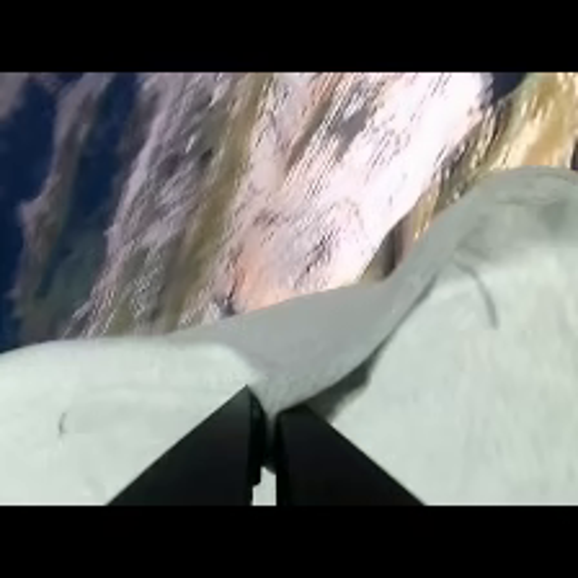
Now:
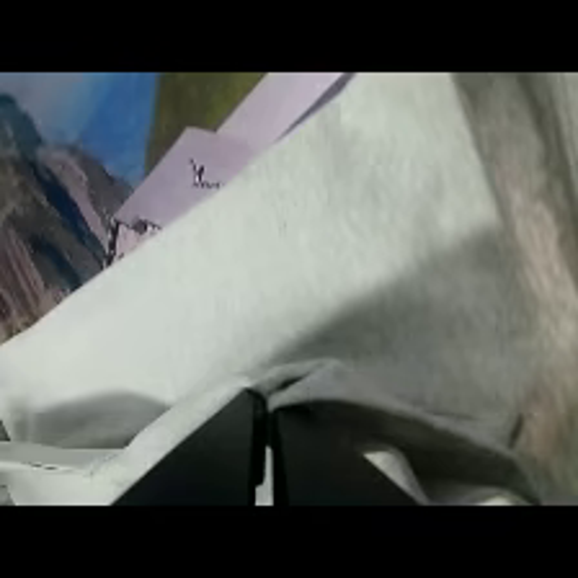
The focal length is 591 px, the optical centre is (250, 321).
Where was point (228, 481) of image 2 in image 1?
on the gripper
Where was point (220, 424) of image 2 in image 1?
on the gripper
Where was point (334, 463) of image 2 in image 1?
on the gripper
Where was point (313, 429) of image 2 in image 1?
on the gripper
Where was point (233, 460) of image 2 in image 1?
on the gripper
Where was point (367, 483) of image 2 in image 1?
on the gripper
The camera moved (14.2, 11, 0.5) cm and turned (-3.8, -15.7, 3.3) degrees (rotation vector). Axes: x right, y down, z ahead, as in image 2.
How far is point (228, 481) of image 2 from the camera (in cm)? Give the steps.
Same point in image 1: it moves with the camera, so can't triangulate
Depth ≈ 13.1 cm
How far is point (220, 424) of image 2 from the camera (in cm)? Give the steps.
Same point in image 1: it moves with the camera, so can't triangulate
Depth ≈ 16.4 cm
